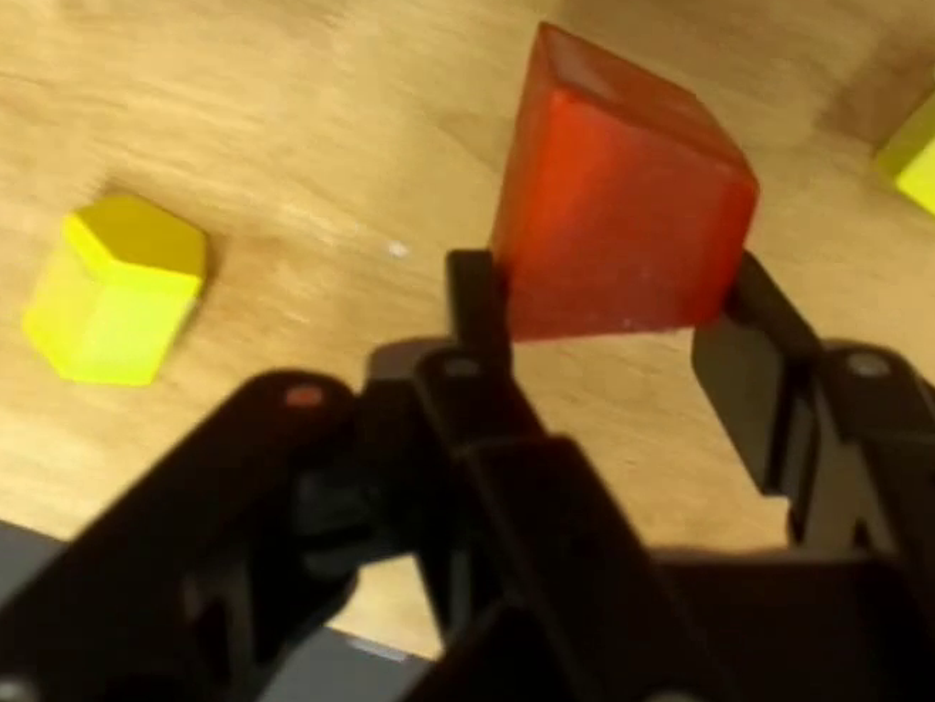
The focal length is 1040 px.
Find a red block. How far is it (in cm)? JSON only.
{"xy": [628, 195], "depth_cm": 14.6}
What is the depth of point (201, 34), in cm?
28.2
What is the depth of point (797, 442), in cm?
13.1
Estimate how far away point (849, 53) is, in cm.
27.5
